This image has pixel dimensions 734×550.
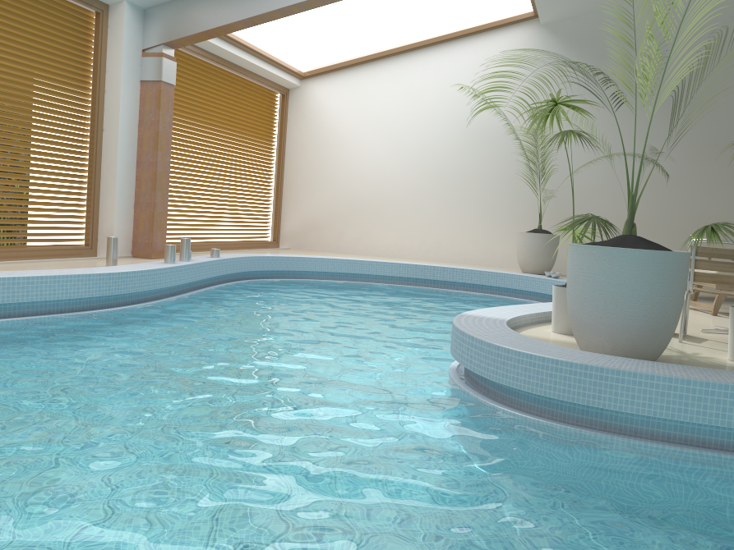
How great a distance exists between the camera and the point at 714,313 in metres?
7.07

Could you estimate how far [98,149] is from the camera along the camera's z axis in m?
8.61

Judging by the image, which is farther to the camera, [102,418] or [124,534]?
[102,418]

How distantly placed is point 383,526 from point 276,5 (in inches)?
285

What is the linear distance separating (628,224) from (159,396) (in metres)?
2.75

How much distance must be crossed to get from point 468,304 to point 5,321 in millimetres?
5186

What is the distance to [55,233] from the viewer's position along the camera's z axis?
27.5 feet

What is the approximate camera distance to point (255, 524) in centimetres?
227

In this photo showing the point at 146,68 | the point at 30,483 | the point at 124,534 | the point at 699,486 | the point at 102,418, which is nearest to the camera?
the point at 124,534

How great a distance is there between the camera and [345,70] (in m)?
13.3

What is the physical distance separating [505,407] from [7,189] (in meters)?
6.13

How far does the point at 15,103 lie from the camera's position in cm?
765

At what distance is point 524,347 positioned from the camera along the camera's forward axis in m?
3.90

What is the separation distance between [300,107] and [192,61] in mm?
3075

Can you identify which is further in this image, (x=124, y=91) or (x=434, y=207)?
(x=434, y=207)

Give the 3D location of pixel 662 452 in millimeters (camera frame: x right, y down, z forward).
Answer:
(1342, 807, 3345)

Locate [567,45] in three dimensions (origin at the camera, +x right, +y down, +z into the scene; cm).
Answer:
(334, -382, 1212)

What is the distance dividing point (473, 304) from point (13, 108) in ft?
18.4

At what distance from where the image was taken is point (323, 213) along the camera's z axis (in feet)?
44.5

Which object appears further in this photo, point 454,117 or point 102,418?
point 454,117

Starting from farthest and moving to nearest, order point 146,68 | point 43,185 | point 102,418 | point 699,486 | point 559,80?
point 559,80 → point 146,68 → point 43,185 → point 102,418 → point 699,486

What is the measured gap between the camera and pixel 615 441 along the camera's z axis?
347 cm

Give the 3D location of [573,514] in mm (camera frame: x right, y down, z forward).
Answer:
(711, 826, 2542)
